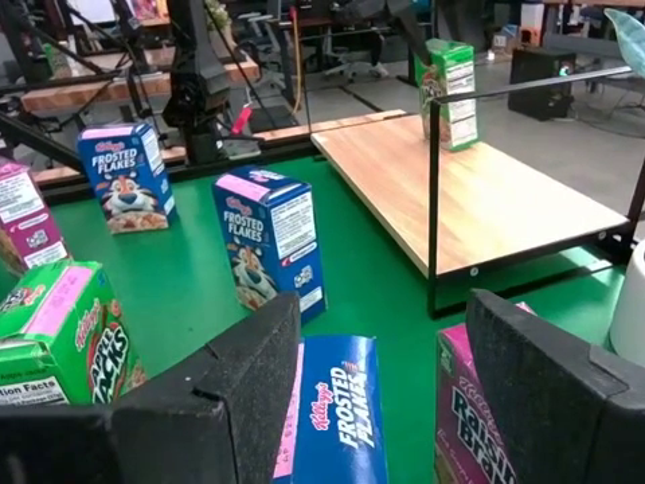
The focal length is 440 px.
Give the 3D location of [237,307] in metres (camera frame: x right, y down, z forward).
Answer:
(-0.076, 0.059, 0.403)

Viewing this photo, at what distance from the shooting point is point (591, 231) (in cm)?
35.9

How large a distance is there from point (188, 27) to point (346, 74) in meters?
4.24

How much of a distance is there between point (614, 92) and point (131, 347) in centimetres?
407.5

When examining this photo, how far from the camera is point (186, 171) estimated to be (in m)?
0.68

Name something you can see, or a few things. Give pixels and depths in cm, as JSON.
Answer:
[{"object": "blue-and-white carton", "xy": [332, 417], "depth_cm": 14.2}, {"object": "pink carton", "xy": [479, 433], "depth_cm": 16.5}]

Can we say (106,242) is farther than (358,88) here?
No

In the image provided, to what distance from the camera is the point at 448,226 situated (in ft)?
1.30

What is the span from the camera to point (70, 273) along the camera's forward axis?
24.5 centimetres

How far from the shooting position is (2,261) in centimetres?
53.1

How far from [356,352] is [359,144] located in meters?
0.47

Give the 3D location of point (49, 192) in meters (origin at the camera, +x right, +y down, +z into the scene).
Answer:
(-0.396, -0.071, 0.661)

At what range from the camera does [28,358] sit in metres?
0.20

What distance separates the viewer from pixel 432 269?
33.6 centimetres

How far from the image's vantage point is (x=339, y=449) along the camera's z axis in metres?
0.13

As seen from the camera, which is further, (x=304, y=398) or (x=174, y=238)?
(x=174, y=238)

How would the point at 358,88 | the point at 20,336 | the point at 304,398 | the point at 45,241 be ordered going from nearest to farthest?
the point at 304,398, the point at 20,336, the point at 45,241, the point at 358,88

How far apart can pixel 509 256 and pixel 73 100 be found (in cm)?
167.6
